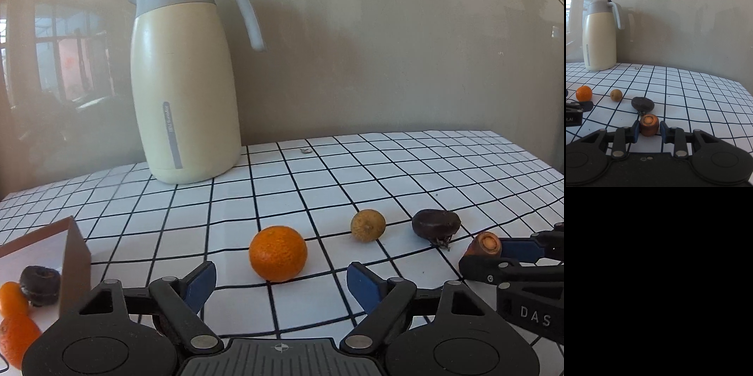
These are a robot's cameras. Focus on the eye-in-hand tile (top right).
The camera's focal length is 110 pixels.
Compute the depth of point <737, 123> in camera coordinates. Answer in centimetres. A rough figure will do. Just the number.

20

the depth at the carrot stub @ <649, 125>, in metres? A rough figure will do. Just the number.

0.13

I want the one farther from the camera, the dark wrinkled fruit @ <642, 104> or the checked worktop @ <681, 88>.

checked worktop

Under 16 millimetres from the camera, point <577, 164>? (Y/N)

N

